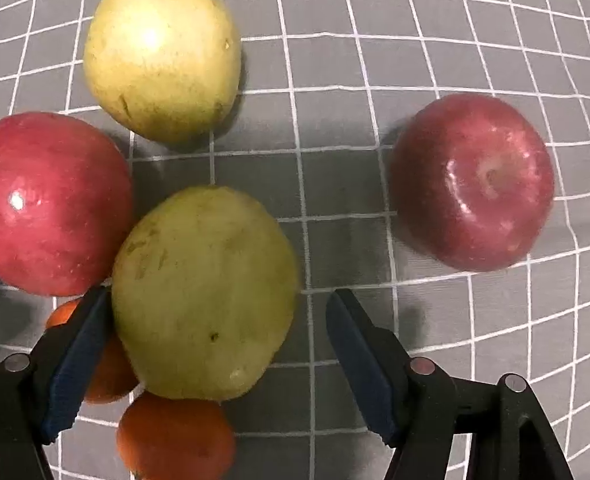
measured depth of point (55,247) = 9.3 centimetres
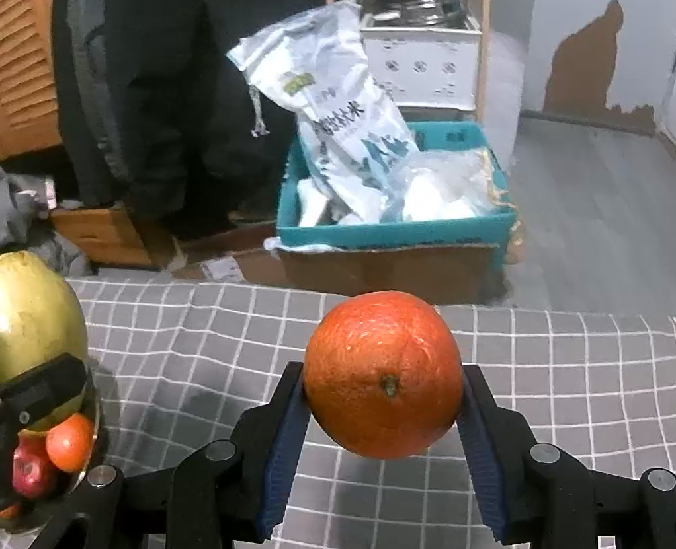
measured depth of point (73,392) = 13.6 centimetres
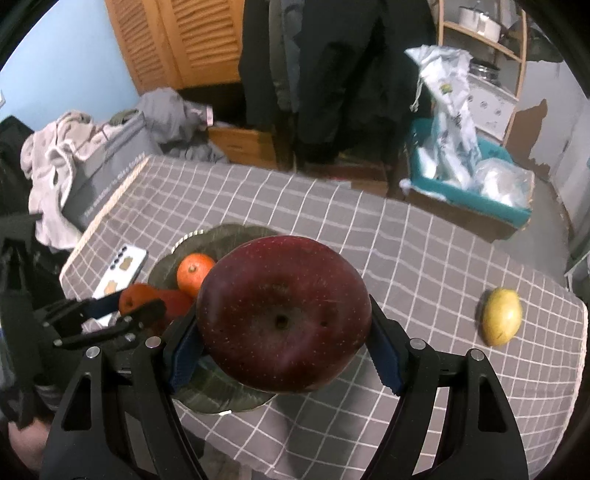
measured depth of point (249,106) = 57.2 centimetres
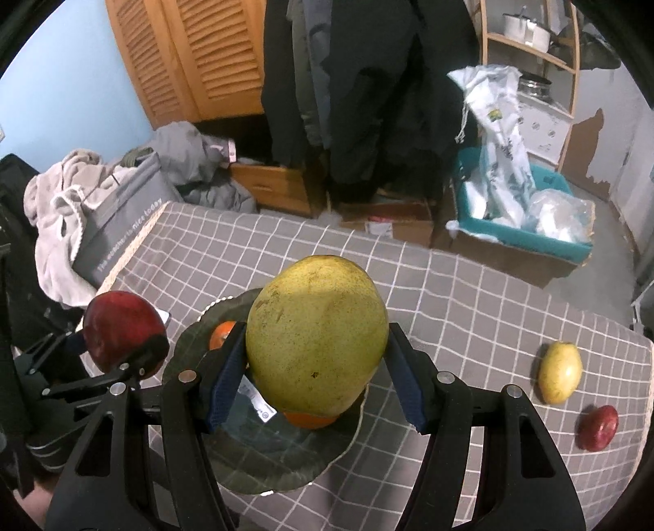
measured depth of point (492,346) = 24.6 centimetres
